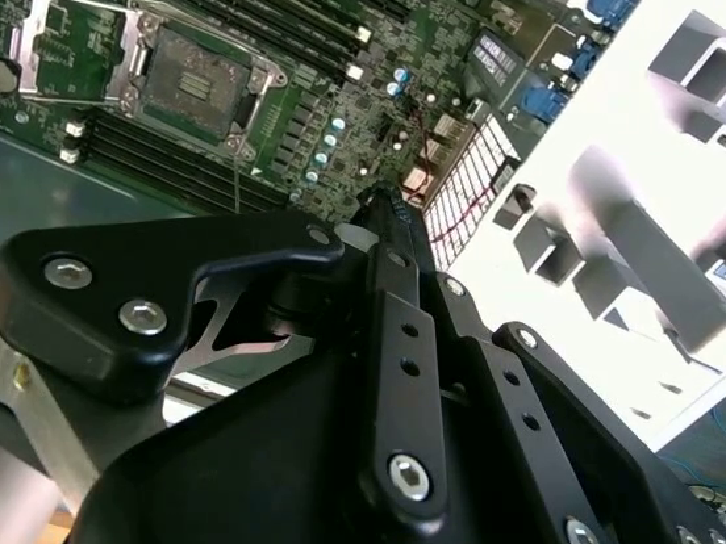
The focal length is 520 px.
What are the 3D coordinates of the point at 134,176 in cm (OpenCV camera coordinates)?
(-15.9, -6.7, 35.8)

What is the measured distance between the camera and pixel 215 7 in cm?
29.8

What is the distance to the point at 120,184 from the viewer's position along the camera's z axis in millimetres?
361

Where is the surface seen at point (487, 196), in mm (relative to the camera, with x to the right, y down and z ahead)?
(52, -32, 220)

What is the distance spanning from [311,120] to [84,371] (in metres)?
0.287

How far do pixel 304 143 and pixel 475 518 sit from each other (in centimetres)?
30.1

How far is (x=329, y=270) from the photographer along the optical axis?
112 mm

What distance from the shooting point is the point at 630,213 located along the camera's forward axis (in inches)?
14.94

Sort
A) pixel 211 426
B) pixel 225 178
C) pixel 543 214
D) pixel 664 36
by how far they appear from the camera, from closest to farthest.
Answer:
pixel 211 426
pixel 664 36
pixel 225 178
pixel 543 214

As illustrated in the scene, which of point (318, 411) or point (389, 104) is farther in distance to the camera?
point (389, 104)

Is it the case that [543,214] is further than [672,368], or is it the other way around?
[672,368]

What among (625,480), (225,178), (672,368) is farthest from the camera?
(672,368)

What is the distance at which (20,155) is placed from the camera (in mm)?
338

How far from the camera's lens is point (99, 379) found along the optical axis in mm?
70

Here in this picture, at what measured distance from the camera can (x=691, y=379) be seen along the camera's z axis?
48.5cm

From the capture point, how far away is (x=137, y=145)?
1.131 feet

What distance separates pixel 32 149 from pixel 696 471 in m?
2.152

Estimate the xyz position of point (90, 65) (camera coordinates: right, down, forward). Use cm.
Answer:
(-17.2, -13.1, 31.9)

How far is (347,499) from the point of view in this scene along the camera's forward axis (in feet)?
0.215

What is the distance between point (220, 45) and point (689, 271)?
0.311 meters

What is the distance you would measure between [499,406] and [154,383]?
5.4 cm

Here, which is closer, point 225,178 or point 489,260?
point 489,260

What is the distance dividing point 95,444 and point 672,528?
0.084 metres
